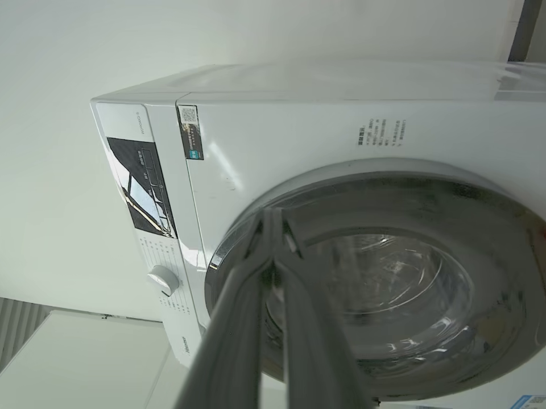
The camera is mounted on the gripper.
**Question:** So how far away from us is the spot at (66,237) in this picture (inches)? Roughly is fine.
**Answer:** Roughly 46 in.

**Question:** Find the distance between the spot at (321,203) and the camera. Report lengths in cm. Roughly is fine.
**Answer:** The spot at (321,203) sits about 30 cm away.

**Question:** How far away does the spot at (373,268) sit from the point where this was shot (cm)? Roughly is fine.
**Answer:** It's 47 cm away.

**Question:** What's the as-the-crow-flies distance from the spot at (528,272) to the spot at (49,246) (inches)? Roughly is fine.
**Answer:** About 63 in.

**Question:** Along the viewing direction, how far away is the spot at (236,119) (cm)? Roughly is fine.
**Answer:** The depth is 31 cm.

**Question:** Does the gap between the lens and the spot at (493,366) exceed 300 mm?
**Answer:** Yep.

